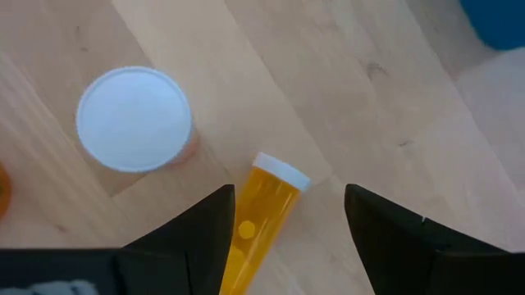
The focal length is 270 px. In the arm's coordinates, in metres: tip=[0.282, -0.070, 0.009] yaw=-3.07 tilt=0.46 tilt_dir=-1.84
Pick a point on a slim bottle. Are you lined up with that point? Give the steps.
Slim bottle: pixel (262, 215)
Where the gripper would land: (284, 192)
Error right in the picture ~ -0.010 m
Error up in the picture ~ -0.010 m
Picture right, in the arm's axes = (cos(yaw), sin(yaw)) = (cos(-3.07), sin(-3.07)) = (-0.997, -0.072)
Picture up, in the arm's axes = (-sin(yaw), cos(yaw)) = (0.072, -0.997)
Move = error right * picture right + error up * picture up = -0.010 * (-0.997, -0.072) + (-0.010) * (0.072, -0.997) = (0.009, 0.011) m
New position = tip + move = (0.282, -0.070) + (0.009, 0.011) = (0.291, -0.059) m
Distance to move = sqrt(0.009**2 + 0.011**2) = 0.014 m
Lined up (within 0.02 m)? 0.014 < 0.02, so yes
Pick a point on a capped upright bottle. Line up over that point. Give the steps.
Capped upright bottle: pixel (134, 117)
Where the gripper would land: (284, 192)
Error right in the picture ~ -0.049 m
Error up in the picture ~ 0.022 m
Picture right, in the arm's axes = (cos(yaw), sin(yaw)) = (cos(-3.07), sin(-3.07)) = (-0.997, -0.072)
Picture up, in the arm's axes = (-sin(yaw), cos(yaw)) = (0.072, -0.997)
Move = error right * picture right + error up * picture up = -0.049 * (-0.997, -0.072) + 0.022 * (0.072, -0.997) = (0.050, -0.018) m
New position = tip + move = (0.282, -0.070) + (0.050, -0.018) = (0.332, -0.088) m
Distance to move = sqrt(0.050**2 + (-0.018)**2) = 0.053 m
Lined up before the move (within 0.02 m)? 0.053 >= 0.02, so no
